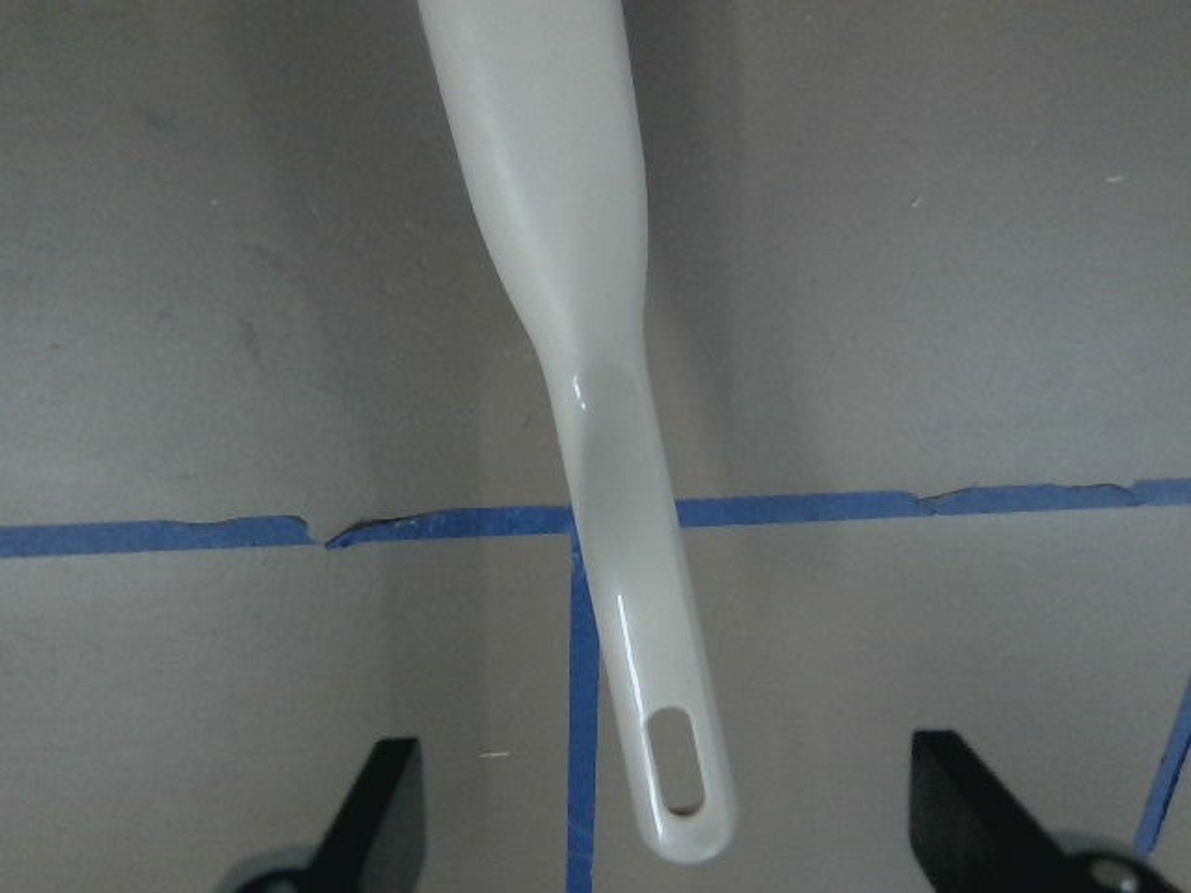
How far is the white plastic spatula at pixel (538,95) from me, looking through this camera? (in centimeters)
17.5 cm
